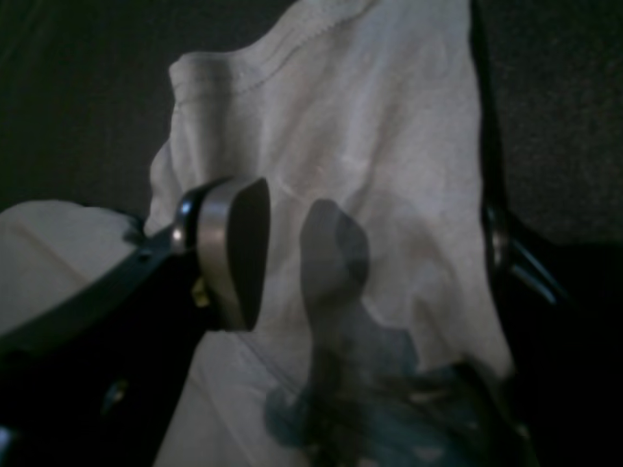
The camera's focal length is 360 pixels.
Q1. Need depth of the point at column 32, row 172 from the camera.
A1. 30.2 centimeters

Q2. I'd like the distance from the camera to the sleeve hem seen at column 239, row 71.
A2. 13.0 centimeters

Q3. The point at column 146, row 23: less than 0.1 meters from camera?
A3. no

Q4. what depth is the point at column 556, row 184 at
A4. 9.1 centimeters

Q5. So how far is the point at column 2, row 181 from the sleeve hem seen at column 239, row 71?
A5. 32.6 centimeters

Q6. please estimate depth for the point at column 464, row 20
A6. 10.3 centimeters

